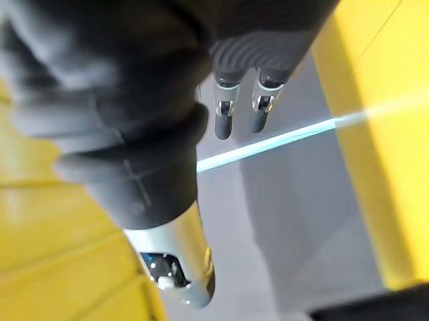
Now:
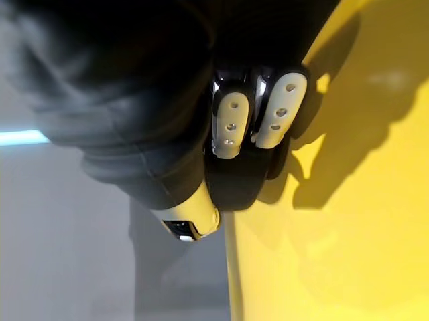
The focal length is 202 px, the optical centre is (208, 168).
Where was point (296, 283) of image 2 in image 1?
out of view
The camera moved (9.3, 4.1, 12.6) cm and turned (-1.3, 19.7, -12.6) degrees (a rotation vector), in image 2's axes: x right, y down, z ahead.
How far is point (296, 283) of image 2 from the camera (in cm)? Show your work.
Match in image 1: out of view, so can't triangulate
Estimated depth ≈ 15.4 cm
